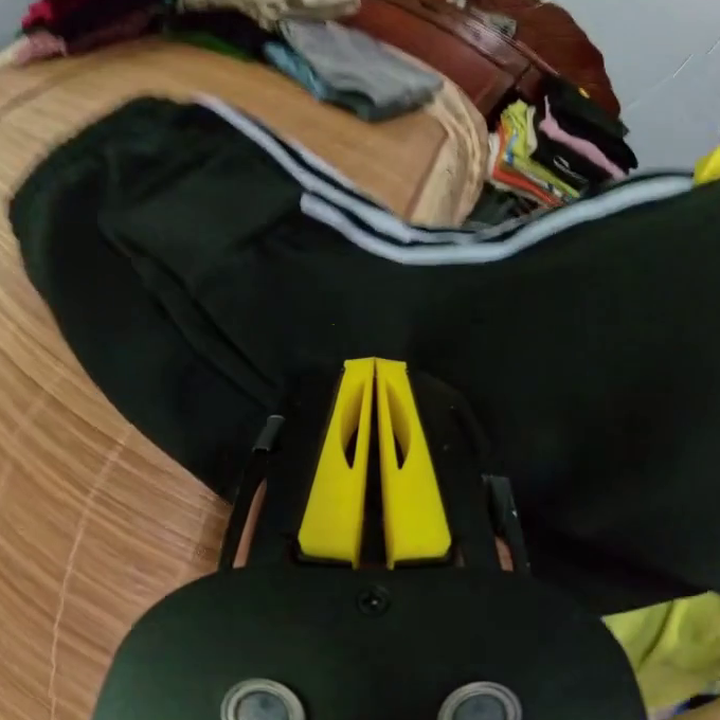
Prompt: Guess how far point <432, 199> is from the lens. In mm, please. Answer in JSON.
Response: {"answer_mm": 476}

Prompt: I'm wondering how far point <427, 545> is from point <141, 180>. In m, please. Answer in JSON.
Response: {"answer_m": 0.331}

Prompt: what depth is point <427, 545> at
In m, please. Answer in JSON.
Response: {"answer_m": 0.060}

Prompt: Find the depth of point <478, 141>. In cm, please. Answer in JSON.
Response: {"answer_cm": 75.8}

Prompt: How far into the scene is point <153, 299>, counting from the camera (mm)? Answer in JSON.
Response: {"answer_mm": 185}

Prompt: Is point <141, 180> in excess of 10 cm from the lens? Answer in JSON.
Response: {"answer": true}

